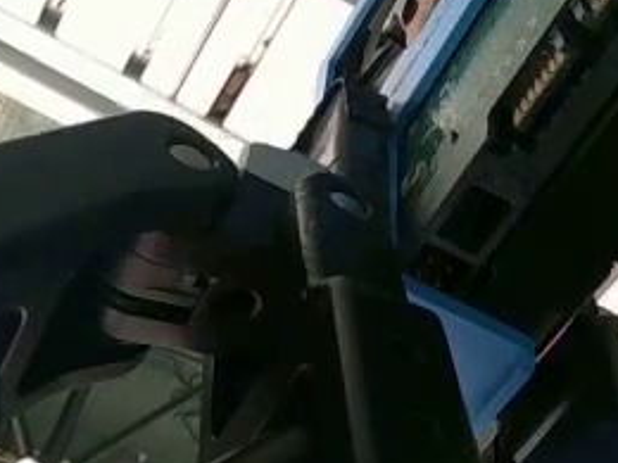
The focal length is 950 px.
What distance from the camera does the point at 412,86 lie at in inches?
6.21

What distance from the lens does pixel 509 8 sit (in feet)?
0.452

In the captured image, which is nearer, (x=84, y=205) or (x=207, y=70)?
(x=84, y=205)

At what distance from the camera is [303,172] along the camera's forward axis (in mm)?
127

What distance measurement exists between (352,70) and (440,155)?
3.33 inches

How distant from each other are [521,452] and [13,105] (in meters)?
1.321

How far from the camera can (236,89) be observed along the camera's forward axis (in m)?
0.420

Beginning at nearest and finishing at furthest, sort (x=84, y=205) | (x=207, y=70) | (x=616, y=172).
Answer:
1. (x=84, y=205)
2. (x=616, y=172)
3. (x=207, y=70)

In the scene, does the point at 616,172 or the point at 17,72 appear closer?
the point at 616,172

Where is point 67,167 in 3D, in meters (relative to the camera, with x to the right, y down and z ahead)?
(-0.025, -0.007, 0.100)

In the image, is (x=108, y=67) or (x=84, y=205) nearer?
(x=84, y=205)

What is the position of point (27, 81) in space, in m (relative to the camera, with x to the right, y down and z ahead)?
(-0.122, -0.065, 0.422)

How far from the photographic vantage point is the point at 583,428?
11.5cm

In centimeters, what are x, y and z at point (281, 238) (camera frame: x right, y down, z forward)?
(-0.3, 0.1, 11.4)

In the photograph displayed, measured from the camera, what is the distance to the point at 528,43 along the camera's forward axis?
0.122 metres

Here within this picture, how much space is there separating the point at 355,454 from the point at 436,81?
0.090m

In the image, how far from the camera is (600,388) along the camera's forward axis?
0.385 feet

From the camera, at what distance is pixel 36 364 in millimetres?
99

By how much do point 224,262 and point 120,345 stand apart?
15 millimetres

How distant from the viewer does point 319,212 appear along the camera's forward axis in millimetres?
112

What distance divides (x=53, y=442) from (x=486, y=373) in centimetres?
121.4

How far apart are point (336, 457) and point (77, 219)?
0.036m

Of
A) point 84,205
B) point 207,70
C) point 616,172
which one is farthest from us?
point 207,70
